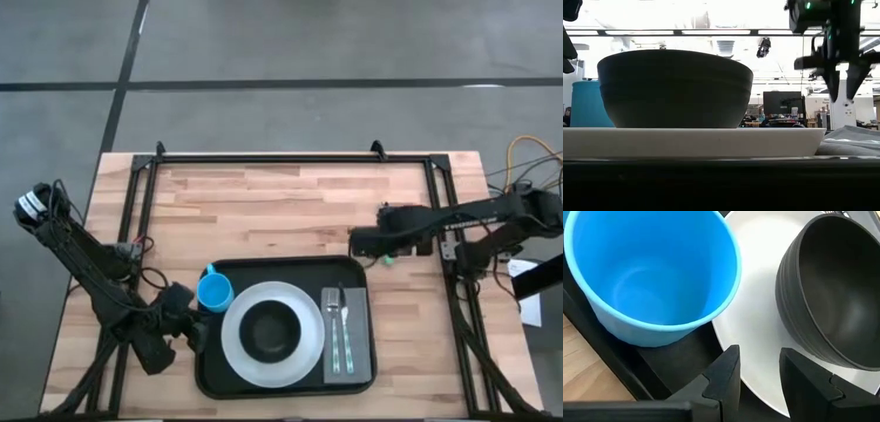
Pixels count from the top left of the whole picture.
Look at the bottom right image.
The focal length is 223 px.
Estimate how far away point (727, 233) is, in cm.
13.5
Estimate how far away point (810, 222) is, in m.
0.190
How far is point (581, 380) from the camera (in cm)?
15.3
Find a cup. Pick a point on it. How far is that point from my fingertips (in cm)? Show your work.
Where the fingertips would meet: at (761, 354), depth ≈ 11.0 cm
Cup: at (649, 266), depth ≈ 18.3 cm
Ahead = object depth - fingertip depth = 18.3 - 11.0 = 7.3 cm
Right of the fingertips ≈ -8.5 cm
Down from the fingertips ≈ -6.0 cm
Total distance = √(ahead² + right² + down²) = √(7.3² + (-8.5)² + (-6.0)²) = 12.7 cm
